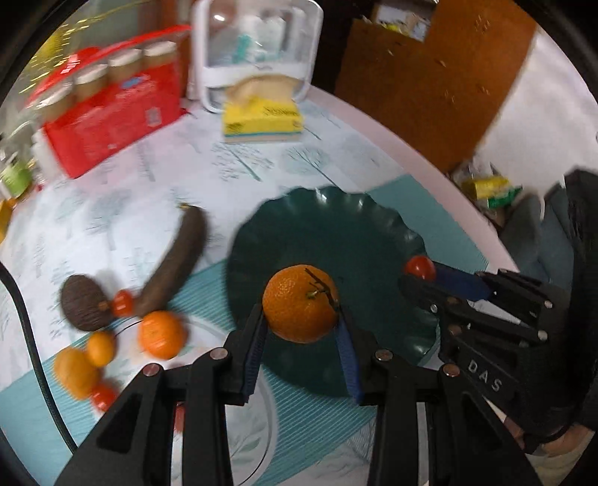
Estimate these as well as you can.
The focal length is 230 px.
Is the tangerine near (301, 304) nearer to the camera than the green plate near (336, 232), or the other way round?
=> tangerine
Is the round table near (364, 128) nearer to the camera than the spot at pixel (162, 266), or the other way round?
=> spot at pixel (162, 266)
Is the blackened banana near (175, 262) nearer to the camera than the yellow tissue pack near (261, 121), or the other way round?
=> blackened banana
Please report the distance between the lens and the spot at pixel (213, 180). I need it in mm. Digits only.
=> 300
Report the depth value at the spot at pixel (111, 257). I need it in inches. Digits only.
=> 8.5
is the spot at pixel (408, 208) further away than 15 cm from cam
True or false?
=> true
